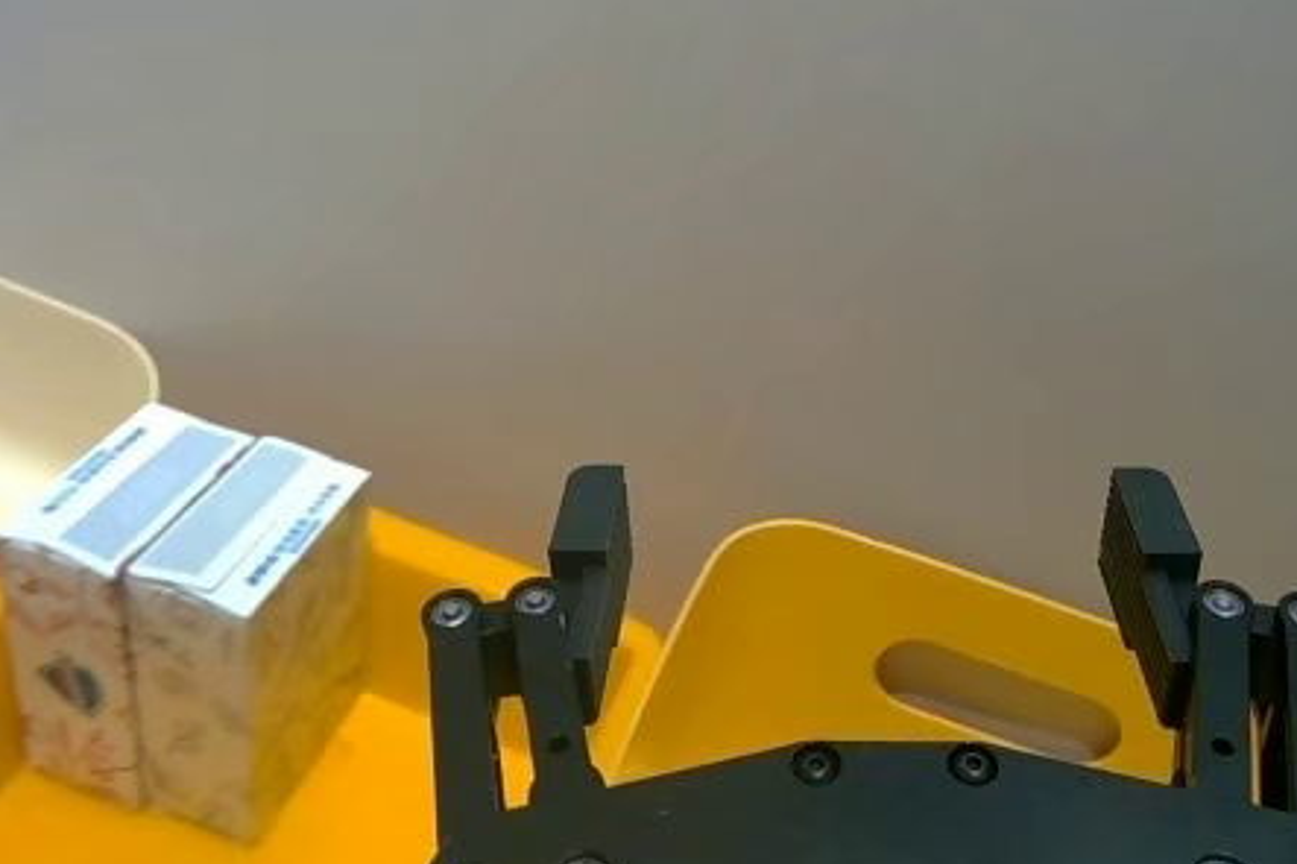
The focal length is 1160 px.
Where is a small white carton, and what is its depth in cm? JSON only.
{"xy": [62, 552], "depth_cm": 28.9}
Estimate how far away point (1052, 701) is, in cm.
36.7
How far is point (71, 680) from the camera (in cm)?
31.1
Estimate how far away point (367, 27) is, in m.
0.324
